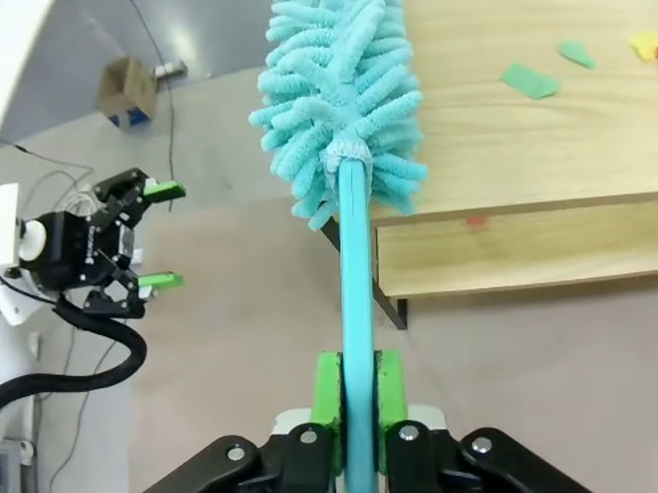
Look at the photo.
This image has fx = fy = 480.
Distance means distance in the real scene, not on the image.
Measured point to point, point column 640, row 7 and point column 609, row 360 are 383 mm apart.
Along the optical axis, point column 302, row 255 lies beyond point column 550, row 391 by 173 mm.
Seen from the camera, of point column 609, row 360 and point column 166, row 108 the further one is point column 166, row 108.
